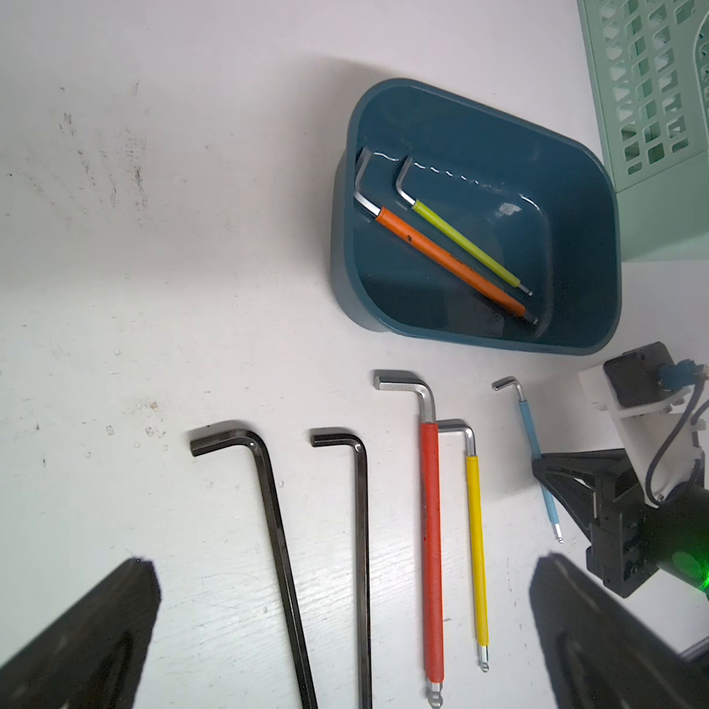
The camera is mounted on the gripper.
To point right at the green-yellow hex key, I need to shift 6 cm to the right and 4 cm up.
The gripper's remaining advance to be level with the green-yellow hex key is 28 cm.
